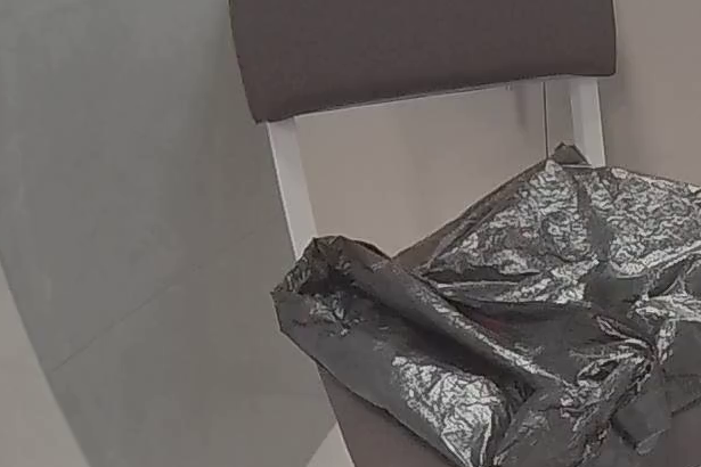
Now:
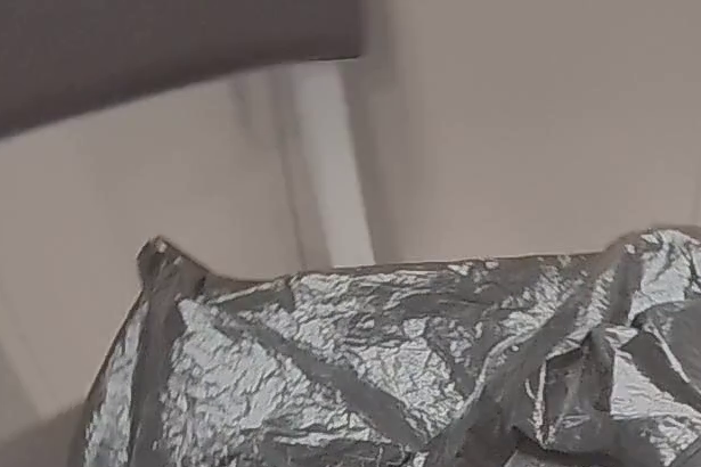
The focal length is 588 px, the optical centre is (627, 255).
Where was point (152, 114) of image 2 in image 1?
[460, 114]
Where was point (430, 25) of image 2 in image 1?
[645, 60]
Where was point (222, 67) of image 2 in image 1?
[542, 70]
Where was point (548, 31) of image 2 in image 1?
out of view
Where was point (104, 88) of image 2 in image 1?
[483, 72]
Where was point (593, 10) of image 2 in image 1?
out of view
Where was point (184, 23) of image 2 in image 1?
[525, 44]
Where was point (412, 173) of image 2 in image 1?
[630, 156]
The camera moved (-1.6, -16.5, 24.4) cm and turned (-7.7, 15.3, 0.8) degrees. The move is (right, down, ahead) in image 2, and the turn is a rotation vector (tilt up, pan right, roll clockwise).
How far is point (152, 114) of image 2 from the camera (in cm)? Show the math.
Same point in image 1: (460, 114)
Lens distortion: too large to triangulate
Depth ≈ 41.4 cm
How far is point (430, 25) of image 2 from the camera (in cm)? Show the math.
Same point in image 1: (645, 60)
Lens distortion: too large to triangulate
Depth ≈ 43.4 cm
